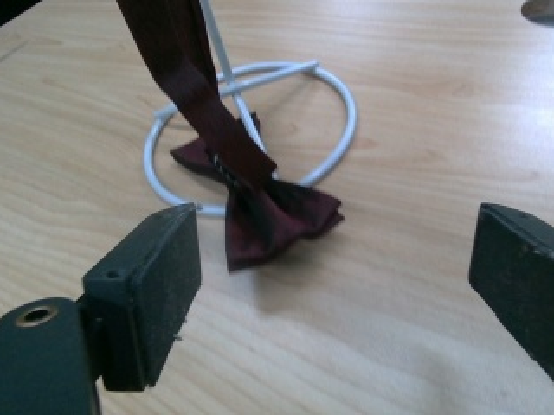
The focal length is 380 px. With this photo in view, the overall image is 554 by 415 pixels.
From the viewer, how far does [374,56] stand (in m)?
0.263

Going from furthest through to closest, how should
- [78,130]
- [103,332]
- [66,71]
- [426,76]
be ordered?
[66,71] → [78,130] → [426,76] → [103,332]

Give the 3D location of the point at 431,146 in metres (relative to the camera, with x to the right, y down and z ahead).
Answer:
(0.086, -0.034, 0.201)

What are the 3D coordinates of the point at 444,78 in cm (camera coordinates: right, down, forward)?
(10.7, -8.3, 23.2)

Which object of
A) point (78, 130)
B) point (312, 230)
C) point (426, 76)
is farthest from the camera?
point (78, 130)

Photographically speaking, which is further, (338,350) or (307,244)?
(307,244)

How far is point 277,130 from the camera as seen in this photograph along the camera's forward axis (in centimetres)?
23.7

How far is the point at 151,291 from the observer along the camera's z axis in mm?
73

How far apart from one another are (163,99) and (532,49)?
0.257 m

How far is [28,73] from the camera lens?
36.9 cm

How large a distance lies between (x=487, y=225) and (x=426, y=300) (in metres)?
0.076

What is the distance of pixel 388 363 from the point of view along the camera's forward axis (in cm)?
14.2

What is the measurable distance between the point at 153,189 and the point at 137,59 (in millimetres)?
170

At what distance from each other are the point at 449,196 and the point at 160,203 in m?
0.157

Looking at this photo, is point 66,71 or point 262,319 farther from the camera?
point 66,71

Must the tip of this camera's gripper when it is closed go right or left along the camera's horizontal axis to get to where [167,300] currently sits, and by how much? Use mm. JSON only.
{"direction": "left", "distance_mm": 41}

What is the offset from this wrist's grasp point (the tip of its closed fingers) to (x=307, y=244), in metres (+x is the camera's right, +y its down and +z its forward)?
(-0.003, 0.012, 0.071)

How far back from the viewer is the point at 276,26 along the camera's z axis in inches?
12.58

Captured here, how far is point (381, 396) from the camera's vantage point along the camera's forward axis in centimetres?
13.6

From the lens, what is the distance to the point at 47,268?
211 millimetres

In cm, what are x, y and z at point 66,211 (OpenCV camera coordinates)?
(-12.6, 0.3, 23.6)

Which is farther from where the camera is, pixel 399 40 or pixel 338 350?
pixel 399 40

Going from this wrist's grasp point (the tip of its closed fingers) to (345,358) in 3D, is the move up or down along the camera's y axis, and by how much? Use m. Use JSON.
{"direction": "down", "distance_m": 0.054}

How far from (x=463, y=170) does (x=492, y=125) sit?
39 mm

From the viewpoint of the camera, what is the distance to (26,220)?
0.240 meters

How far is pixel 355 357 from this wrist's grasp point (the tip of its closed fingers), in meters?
0.065

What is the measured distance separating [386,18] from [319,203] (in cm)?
19.7
